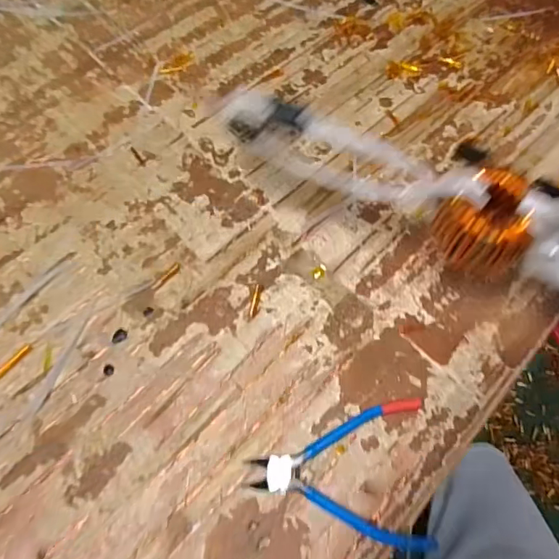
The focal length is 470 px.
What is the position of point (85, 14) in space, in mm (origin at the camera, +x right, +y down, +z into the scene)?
(-248, -344, 609)

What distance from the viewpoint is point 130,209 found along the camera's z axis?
49.4 cm

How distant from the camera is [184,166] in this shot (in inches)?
20.18

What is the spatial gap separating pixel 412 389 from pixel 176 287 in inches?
9.26

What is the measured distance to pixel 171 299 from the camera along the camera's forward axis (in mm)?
453

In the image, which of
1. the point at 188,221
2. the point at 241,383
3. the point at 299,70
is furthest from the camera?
the point at 299,70

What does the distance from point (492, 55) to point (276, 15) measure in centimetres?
29.1

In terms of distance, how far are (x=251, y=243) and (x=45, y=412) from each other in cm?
22.6

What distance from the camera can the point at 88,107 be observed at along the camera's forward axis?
54.9 centimetres

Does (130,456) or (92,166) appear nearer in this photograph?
(130,456)

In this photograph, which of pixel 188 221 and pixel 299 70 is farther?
pixel 299 70

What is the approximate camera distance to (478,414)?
0.400 meters

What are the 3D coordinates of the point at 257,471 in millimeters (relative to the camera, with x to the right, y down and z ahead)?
(-15, 153, 397)

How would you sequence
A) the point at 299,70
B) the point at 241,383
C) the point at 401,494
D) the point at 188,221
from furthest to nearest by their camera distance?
the point at 299,70 > the point at 188,221 > the point at 241,383 > the point at 401,494

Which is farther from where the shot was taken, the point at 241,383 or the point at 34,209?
the point at 34,209

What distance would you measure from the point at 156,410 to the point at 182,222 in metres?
0.181

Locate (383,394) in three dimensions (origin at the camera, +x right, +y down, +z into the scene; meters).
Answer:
(0.092, 0.099, 0.410)

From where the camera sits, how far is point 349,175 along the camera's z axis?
0.498 meters

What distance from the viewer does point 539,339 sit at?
0.420 meters

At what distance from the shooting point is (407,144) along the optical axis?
20.32 inches

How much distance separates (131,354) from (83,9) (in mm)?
470

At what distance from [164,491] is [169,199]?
27.0cm

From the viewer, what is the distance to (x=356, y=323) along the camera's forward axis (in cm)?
43.6
